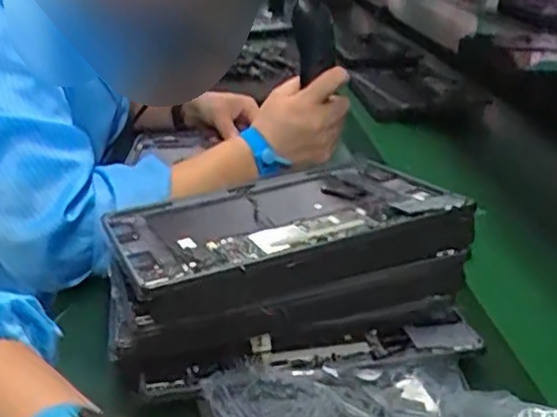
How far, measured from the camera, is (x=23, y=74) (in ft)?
1.84

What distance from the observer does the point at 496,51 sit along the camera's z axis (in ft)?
5.01

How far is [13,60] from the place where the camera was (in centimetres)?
56.1

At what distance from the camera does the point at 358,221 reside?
0.47 metres

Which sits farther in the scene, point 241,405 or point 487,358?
point 487,358

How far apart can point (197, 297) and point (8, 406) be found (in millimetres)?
158

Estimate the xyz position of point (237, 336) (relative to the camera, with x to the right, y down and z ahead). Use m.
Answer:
(-0.029, 0.090, 0.456)

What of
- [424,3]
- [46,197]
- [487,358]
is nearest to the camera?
[487,358]

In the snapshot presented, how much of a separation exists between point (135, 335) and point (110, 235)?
96mm

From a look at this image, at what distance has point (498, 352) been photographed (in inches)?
19.31

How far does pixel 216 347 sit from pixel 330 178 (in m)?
0.19

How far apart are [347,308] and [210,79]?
18.46 inches

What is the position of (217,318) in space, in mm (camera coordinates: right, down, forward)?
(-40, 72, 420)

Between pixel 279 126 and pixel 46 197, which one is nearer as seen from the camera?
pixel 46 197

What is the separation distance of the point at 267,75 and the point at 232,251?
753mm

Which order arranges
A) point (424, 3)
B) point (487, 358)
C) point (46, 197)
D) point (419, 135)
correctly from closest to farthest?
point (487, 358) < point (46, 197) < point (419, 135) < point (424, 3)

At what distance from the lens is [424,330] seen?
1.633ft

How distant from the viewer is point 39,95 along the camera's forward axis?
579mm

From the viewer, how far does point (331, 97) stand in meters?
0.68

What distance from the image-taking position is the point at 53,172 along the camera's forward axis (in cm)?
56.6

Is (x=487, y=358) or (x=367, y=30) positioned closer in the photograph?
(x=487, y=358)

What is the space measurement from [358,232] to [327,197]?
0.08m

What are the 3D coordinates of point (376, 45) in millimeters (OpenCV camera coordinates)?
(200, -331, 1336)
